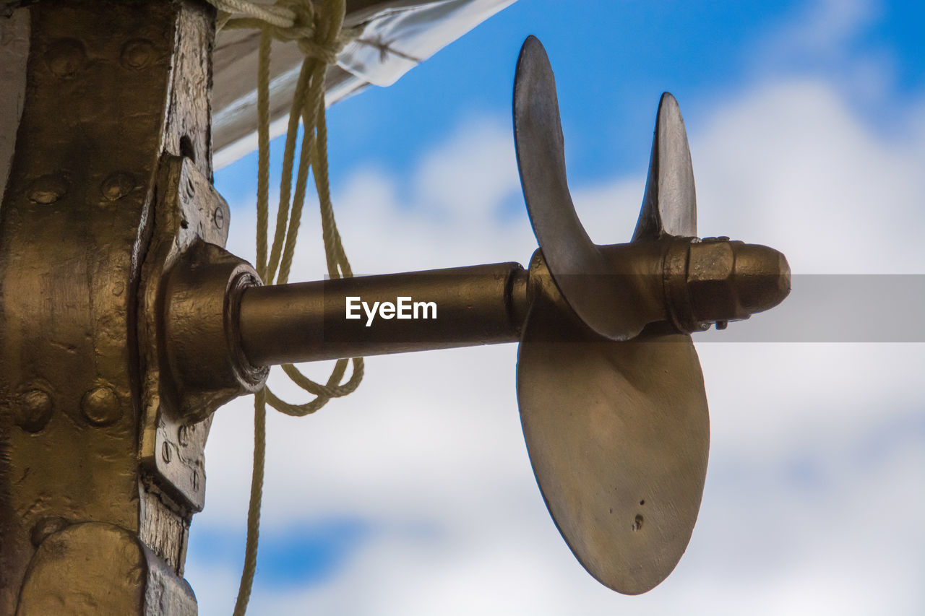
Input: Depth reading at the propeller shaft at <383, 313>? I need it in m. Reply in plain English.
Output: The propeller shaft at <383, 313> appears at a camera distance of 1.26 m.
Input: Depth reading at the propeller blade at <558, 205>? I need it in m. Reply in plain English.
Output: The propeller blade at <558, 205> appears at a camera distance of 1.19 m.
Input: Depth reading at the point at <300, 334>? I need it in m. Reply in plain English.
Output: The point at <300, 334> appears at a camera distance of 1.27 m.
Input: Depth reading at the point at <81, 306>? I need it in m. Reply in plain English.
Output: The point at <81, 306> appears at a camera distance of 1.23 m.
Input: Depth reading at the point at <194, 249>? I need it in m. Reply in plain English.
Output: The point at <194, 249> appears at a camera distance of 1.30 m.
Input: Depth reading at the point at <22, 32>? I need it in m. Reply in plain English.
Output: The point at <22, 32> appears at a camera distance of 1.34 m.
